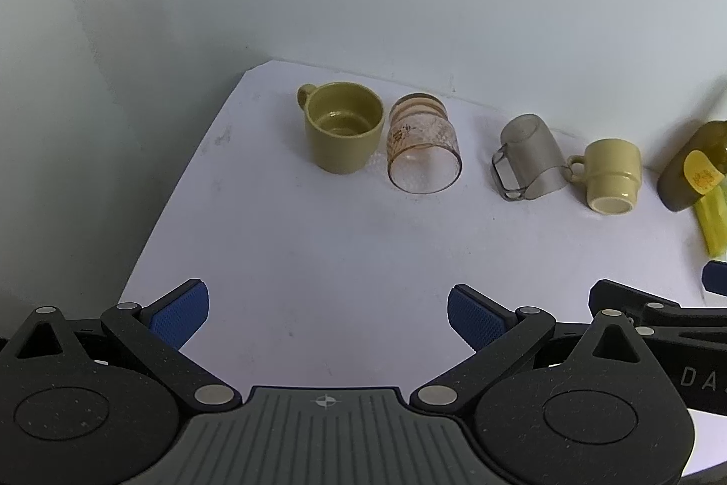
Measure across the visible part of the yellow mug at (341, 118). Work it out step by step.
Physical size ≈ 10.7 cm
Edges: (339, 82), (345, 173)
Size in the image = √((345 - 339)² + (173 - 82)²) = 91 px
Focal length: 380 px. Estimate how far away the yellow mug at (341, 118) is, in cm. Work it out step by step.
Depth = focal length · physical size / size in the image = 380 · 10.7 / 91 = 44.7 cm
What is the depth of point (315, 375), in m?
0.32
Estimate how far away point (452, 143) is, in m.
0.40
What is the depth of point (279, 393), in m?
0.06
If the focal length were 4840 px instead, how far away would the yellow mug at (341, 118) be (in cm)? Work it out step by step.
Depth = focal length · physical size / size in the image = 4840 · 10.7 / 91 = 569.1 cm
